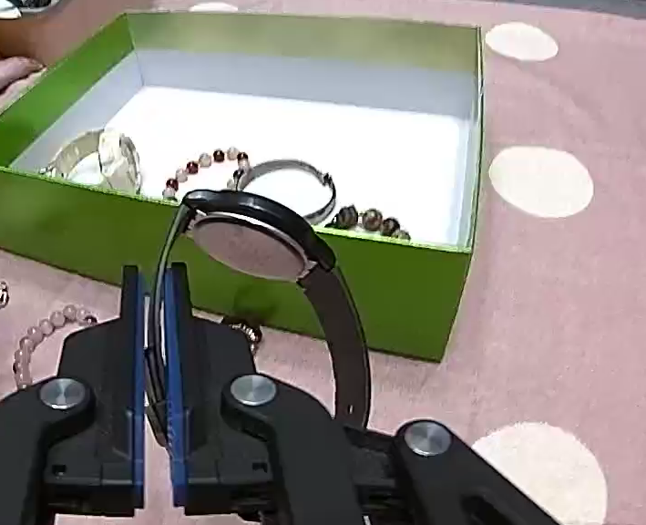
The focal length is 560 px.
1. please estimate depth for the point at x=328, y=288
The camera is 13.8 centimeters from the point at x=328, y=288.
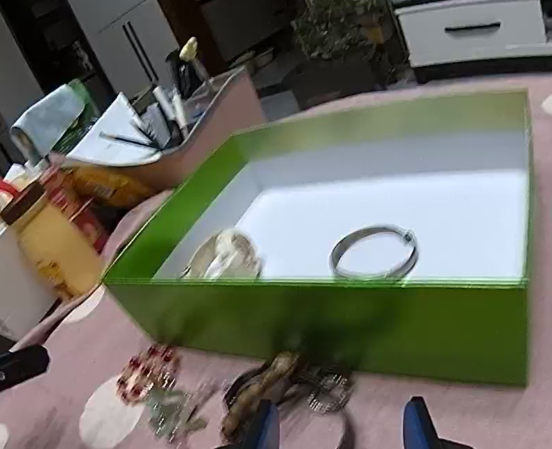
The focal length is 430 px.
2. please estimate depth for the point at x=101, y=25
The camera is 272.4 centimeters from the point at x=101, y=25.
